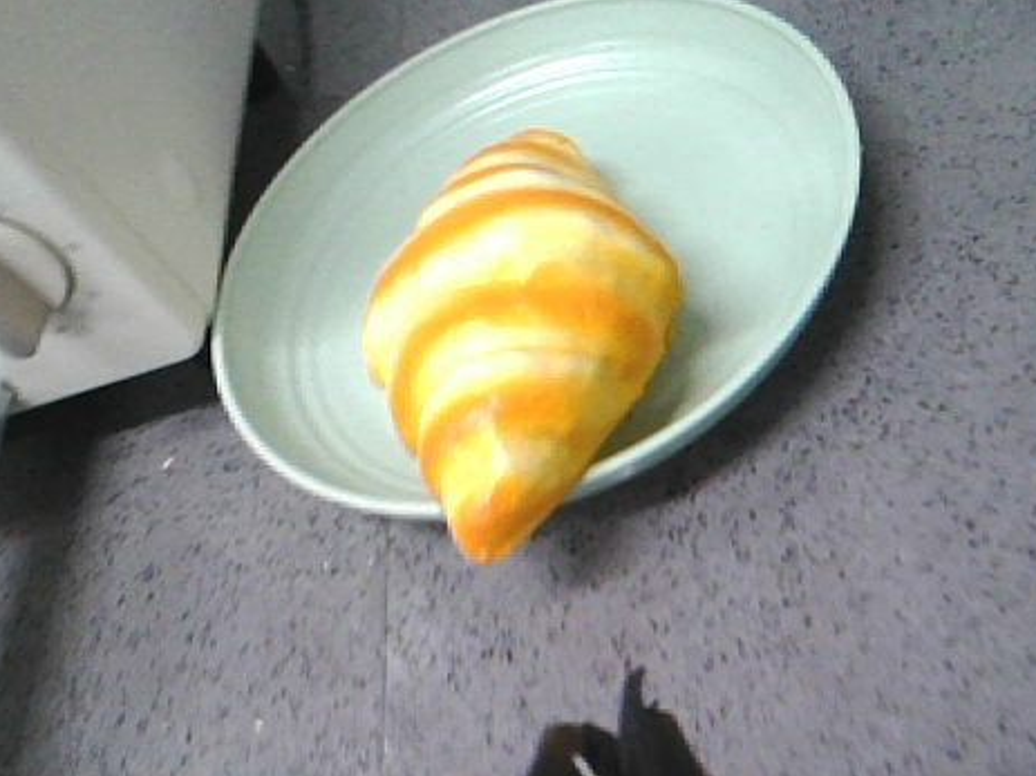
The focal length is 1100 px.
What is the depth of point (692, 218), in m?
0.33
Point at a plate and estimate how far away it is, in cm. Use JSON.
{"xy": [697, 99], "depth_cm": 34.4}
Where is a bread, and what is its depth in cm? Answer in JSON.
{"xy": [522, 311], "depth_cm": 25.0}
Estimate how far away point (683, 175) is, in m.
0.34
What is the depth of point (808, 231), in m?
0.30
